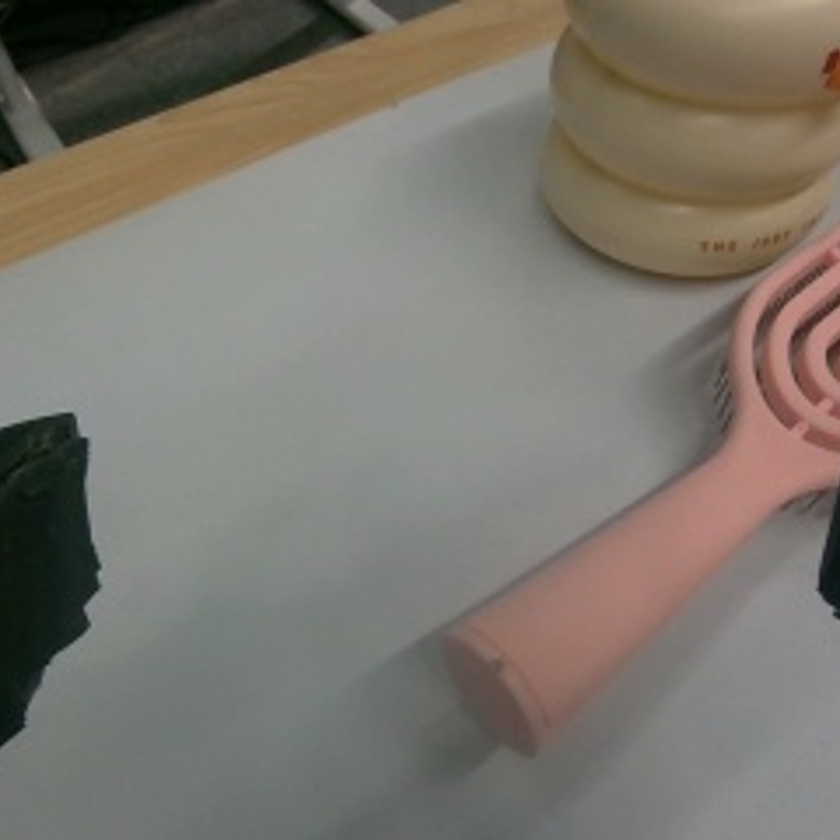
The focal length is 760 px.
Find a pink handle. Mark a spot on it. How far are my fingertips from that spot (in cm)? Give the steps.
Where the fingertips would meet: pixel (450, 470), depth ~ 11.4 cm
Pink handle: pixel (540, 645), depth ~ 15.4 cm
Ahead = object depth - fingertip depth = 15.4 - 11.4 = 4.0 cm
Right of the fingertips ~ 2.2 cm
Down from the fingertips ~ 3.8 cm
Distance = sqrt(ahead**2 + right**2 + down**2) = sqrt(4.0**2 + 2.2**2 + 3.8**2) = 5.9 cm
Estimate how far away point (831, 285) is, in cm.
21.4
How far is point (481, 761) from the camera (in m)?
0.176
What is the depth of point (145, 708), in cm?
18.6
